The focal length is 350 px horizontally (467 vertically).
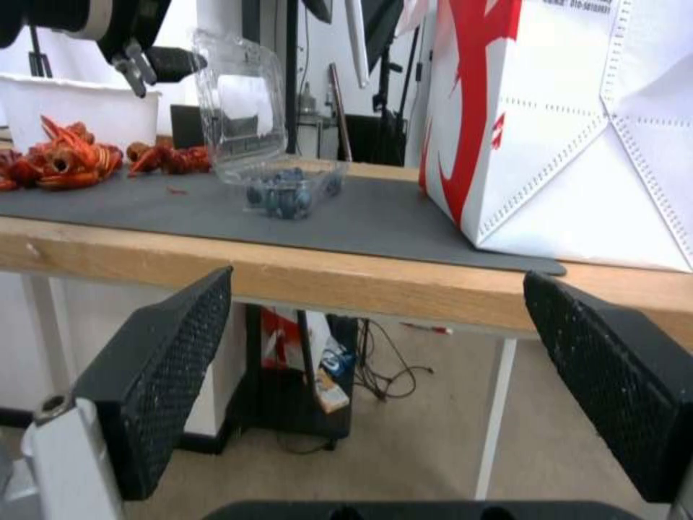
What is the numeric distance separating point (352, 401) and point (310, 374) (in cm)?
22.4

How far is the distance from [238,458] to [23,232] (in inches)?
38.36

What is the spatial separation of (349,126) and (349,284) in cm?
278.2

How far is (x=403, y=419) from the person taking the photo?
133.9 centimetres

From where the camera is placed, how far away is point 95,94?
0.504 metres

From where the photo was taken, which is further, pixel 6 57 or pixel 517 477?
pixel 517 477

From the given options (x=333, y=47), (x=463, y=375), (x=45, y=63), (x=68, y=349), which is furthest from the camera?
(x=333, y=47)

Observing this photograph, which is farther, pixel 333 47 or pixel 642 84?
pixel 333 47

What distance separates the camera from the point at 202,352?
3.91 inches

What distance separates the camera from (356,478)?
110.1cm

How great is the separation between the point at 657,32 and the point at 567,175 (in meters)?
0.097

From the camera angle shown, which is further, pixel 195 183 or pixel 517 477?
pixel 517 477

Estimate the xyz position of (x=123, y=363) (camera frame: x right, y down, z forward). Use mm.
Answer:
(-49, 17, 76)

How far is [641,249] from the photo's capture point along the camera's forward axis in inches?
11.71

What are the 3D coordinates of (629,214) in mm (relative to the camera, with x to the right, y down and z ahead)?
(239, -30, 292)

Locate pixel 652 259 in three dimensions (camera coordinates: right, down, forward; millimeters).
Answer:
(264, -1, 299)

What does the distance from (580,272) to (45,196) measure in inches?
20.42

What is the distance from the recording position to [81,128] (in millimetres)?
447

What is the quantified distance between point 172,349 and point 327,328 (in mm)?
1483

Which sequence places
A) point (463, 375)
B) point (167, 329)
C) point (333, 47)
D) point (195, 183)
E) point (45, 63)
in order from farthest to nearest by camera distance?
point (333, 47) → point (463, 375) → point (45, 63) → point (195, 183) → point (167, 329)

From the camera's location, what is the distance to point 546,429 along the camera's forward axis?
1383 mm

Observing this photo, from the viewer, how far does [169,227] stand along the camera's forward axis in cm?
30.8

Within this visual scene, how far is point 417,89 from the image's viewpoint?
2583 mm
